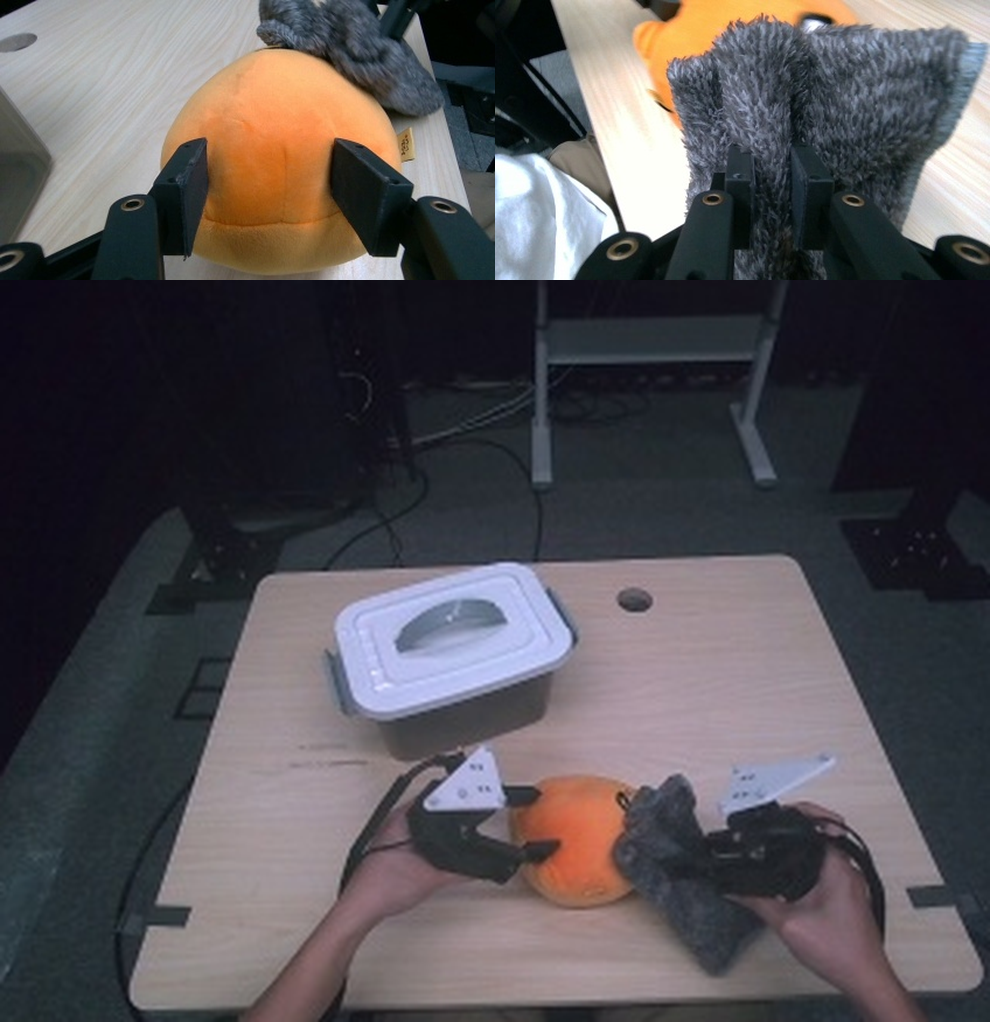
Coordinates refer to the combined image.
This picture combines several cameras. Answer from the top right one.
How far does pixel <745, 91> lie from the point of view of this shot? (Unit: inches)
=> It's roughly 3.3in from the lens.
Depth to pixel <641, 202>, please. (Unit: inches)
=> I'd estimate 7.5in.
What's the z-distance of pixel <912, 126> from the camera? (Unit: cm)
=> Pixel <912, 126> sits about 7.8cm away.
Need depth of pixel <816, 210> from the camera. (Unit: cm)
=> Depth: 7.2cm.
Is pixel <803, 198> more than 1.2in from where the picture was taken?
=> yes
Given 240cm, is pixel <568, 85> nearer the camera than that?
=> yes
